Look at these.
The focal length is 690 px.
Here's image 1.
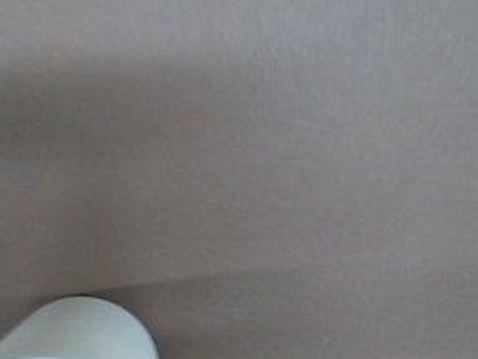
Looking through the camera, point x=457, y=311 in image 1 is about 10.2 inches away.
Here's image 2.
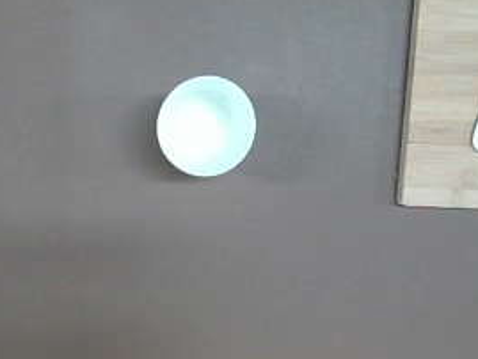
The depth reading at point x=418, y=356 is 25.5 inches.
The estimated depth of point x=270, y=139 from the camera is 24.6 inches.
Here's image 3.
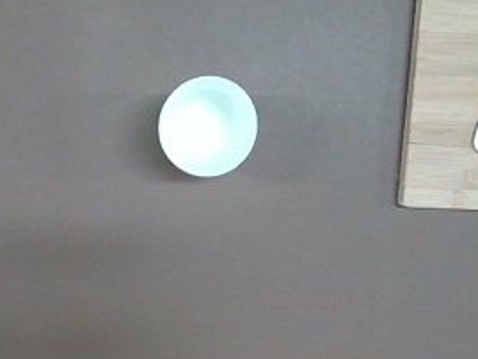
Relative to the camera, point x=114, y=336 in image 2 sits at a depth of 24.6 inches.
